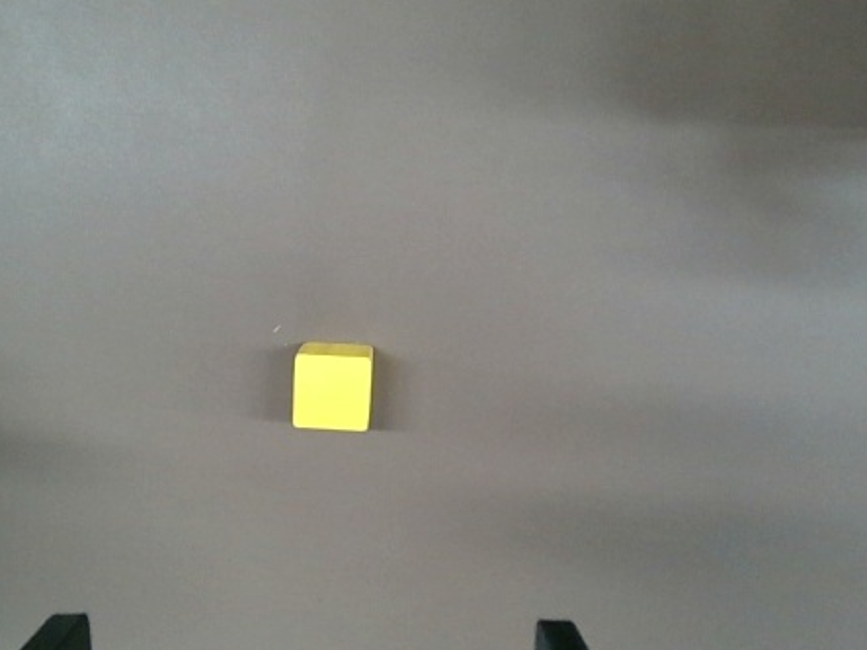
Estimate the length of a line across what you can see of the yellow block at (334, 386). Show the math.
Actual size ~ 5.3 cm
Edges: (291, 384), (373, 388)
Apparent size = sqrt((373 - 291)**2 + (388 - 384)**2) = 82 px
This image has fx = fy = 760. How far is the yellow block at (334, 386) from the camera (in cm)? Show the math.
Distance from the camera = focal length * actual size / apparent size = 760 * 5.3 / 82 = 49.1 cm
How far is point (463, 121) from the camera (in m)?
0.499
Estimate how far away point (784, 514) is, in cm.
54.6
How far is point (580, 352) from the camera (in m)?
0.527
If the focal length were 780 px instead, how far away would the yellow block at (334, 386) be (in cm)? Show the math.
Distance from the camera = focal length * actual size / apparent size = 780 * 5.3 / 82 = 50.4 cm
